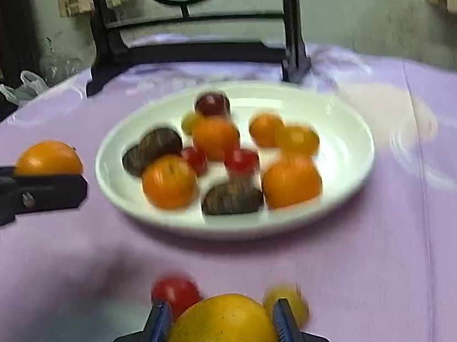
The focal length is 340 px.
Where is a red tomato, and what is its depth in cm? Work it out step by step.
Pixel: (240, 161)
Edges: (224, 162), (259, 162)
Size in pixels = 259 - 224 = 35 px
Physical size: about 3.0 cm
Depth = focal length * physical size / size in pixels = 340 * 3.0 / 35 = 29.1 cm
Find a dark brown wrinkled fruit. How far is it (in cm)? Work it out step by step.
Pixel: (237, 196)
Edges: (203, 199), (262, 194)
Size in pixels = sqrt((262 - 203)^2 + (199 - 194)^2) = 59 px
Physical size: about 4.2 cm
Depth = focal length * physical size / size in pixels = 340 * 4.2 / 59 = 24.2 cm
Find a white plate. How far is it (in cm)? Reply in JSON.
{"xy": [345, 159], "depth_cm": 29.2}
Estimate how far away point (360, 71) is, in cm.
45.6
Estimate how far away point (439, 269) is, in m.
0.204
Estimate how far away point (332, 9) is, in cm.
86.6
